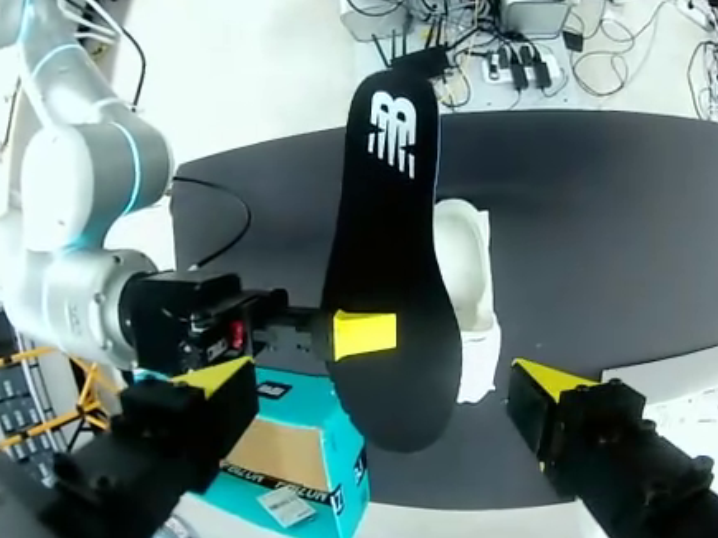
Ranking the spot at <398, 365> and the spot at <502, 263> by distance from the camera, which comes out farther?
A. the spot at <502, 263>
B. the spot at <398, 365>
Answer: A.
Of the spot at <137, 335> and the spot at <570, 284>, which sits deeper in the scene?
A. the spot at <137, 335>
B. the spot at <570, 284>
Answer: B.
Could you estimate how far the spot at <512, 471> is from the camera?
A. 50.0 centimeters
B. 82.0 centimeters
Answer: A.
Could you estimate how much farther the spot at <113, 61> is from the camera than the spot at <512, 441>?
A. 219.7 centimeters
B. 378.3 centimeters
C. 127.6 centimeters
D. 74.1 centimeters
Answer: C.
Kindly provide the distance between the spot at <137, 335> and the spot at <502, 263>.
A. 24.6 centimeters
B. 45.0 centimeters
C. 82.2 centimeters
D. 150.5 centimeters
Answer: B.
